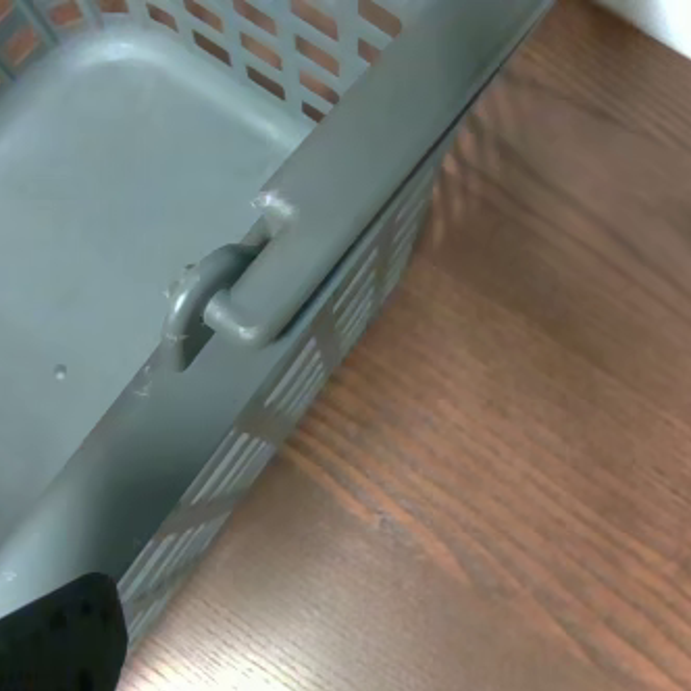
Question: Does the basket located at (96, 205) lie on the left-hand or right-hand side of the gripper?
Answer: Left.

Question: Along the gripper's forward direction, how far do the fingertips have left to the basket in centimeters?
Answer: 31.5 centimeters.

